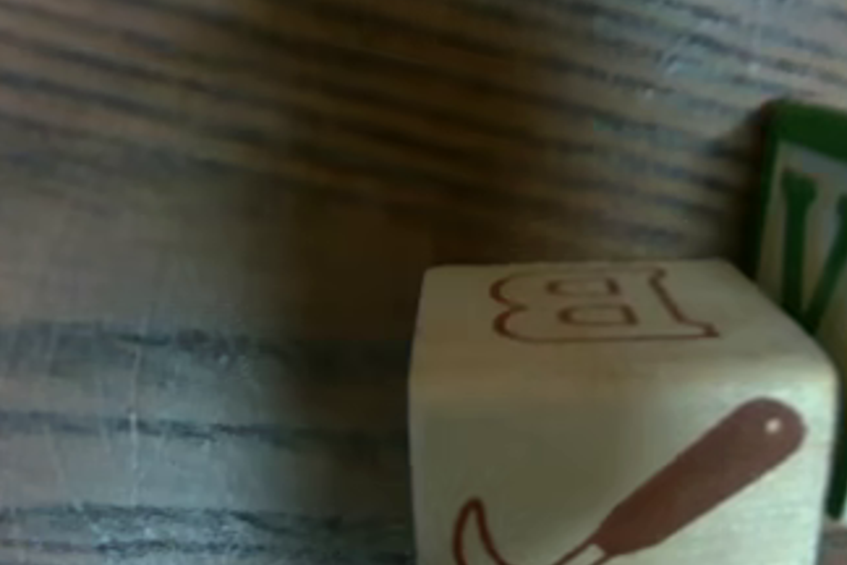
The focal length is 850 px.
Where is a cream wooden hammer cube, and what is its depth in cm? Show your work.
Position in the image: (623, 388)
Opposite edges: (417, 489), (825, 477)
Size in pixels = √((825 − 417)² + (489 − 477)²) = 408 px
Real size ≈ 2.9 cm
Distance from the camera = focal length × real size ÷ size in pixels = 850 × 2.9 ÷ 408 = 6.0 cm
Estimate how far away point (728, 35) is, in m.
0.080
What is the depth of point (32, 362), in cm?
8.7
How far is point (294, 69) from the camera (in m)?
0.079
